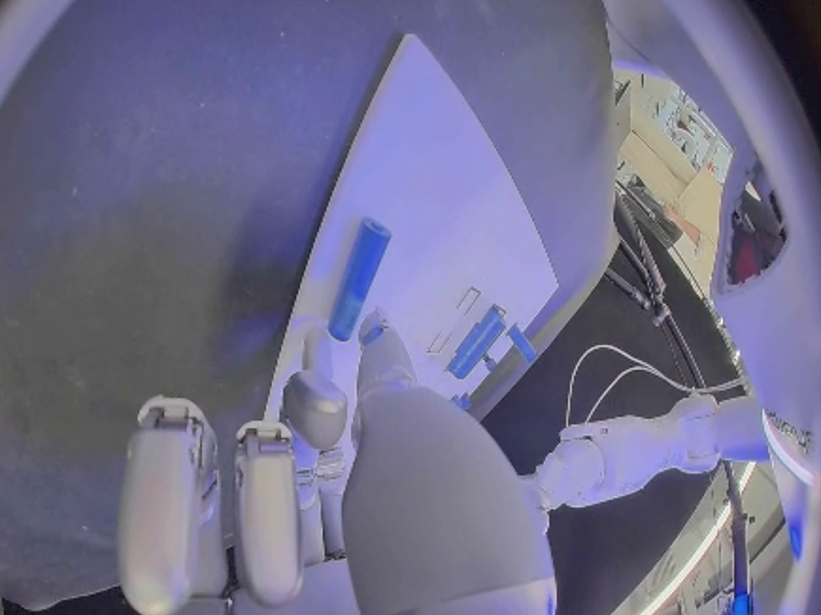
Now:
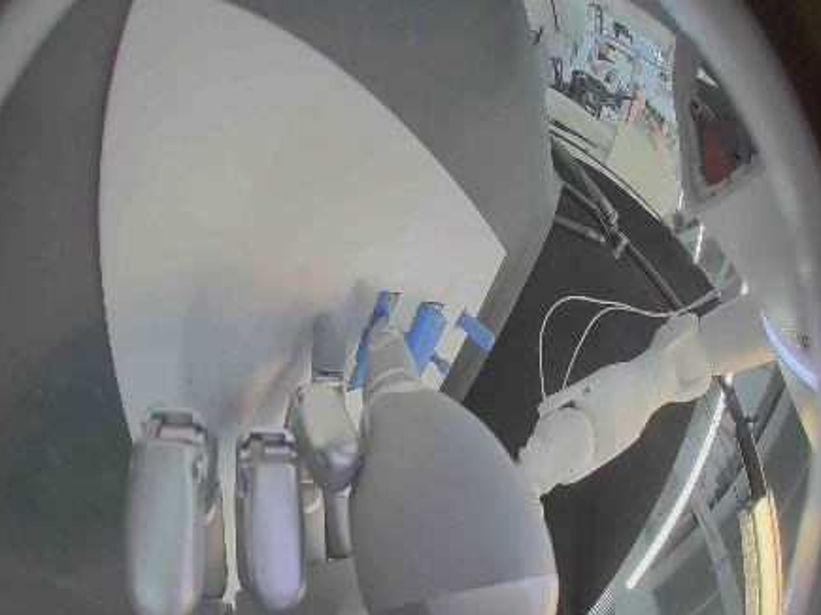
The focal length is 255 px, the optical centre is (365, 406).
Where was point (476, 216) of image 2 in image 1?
[542, 249]
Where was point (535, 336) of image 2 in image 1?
[569, 370]
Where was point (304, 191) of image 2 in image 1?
[450, 203]
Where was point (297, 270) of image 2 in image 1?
[430, 251]
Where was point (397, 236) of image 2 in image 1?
[488, 249]
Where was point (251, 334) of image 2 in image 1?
[392, 281]
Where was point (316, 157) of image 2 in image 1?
[461, 185]
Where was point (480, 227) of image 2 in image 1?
[543, 258]
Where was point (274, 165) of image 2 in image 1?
[441, 182]
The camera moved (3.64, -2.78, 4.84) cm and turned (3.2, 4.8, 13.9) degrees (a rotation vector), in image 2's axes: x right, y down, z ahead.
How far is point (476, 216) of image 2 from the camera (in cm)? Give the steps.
In image 1: (542, 249)
Lens distortion: too large to triangulate
Depth ≈ 18.4 cm
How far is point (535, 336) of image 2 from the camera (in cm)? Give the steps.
In image 1: (569, 370)
Lens distortion: too large to triangulate
Depth ≈ 66.5 cm
